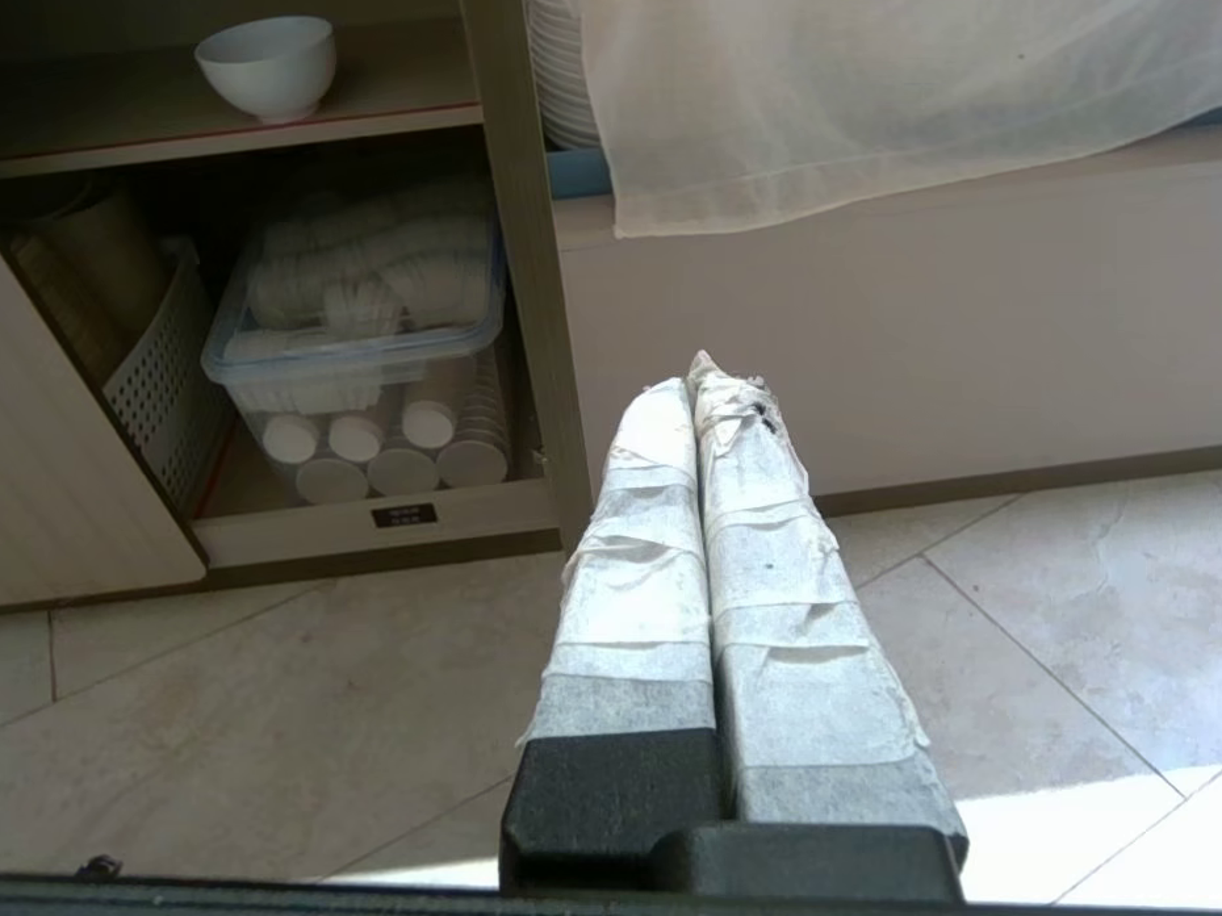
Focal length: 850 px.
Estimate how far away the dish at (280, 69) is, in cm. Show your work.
Actual size ~ 10.6 cm
Edge pixels: (207, 81), (336, 61)
Size in the image = sqrt((336 - 207)**2 + (81 - 61)**2) = 131 px
Depth = focal length * actual size / size in the image = 850 * 10.6 / 131 = 68.8 cm
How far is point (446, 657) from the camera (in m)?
0.93
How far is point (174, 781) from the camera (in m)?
0.85
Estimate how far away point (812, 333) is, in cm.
85.0
